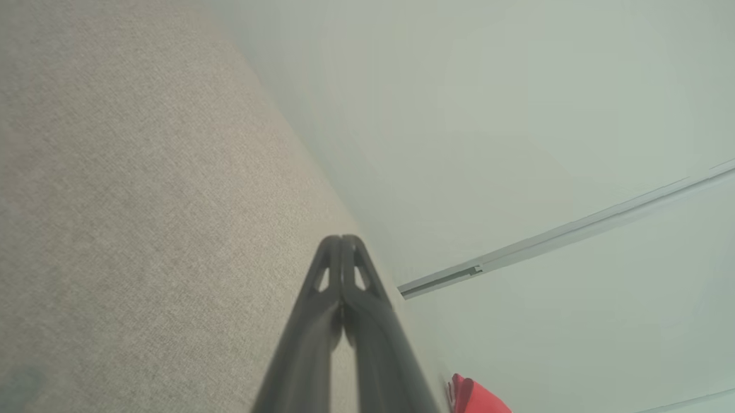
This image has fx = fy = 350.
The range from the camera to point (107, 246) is 16.2 cm.
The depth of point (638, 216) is 90.6 cm.
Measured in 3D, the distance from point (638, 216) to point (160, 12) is 108.4 cm.
